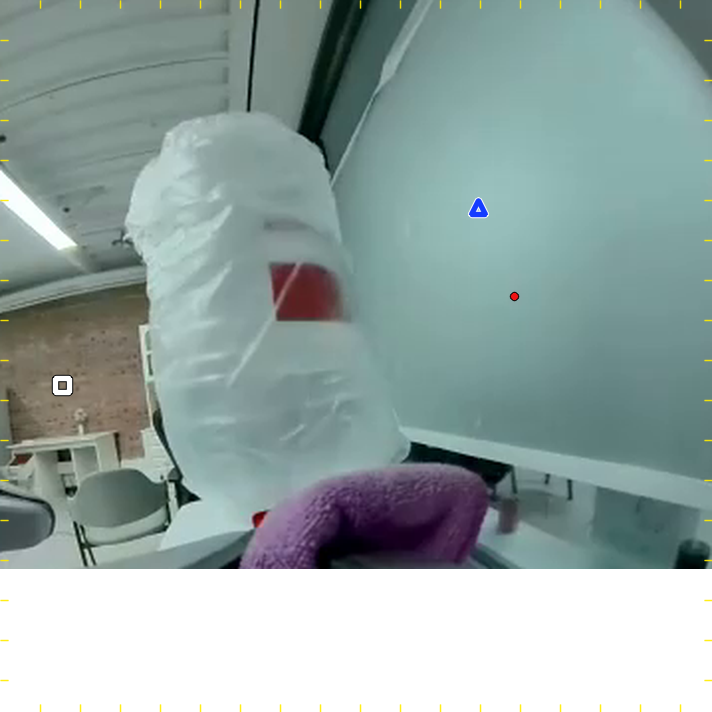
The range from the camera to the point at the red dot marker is 25.3 inches.
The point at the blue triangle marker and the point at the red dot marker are 8.9 inches apart.
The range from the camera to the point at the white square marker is 88.7 inches.
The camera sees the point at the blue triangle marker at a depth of 28.9 inches.
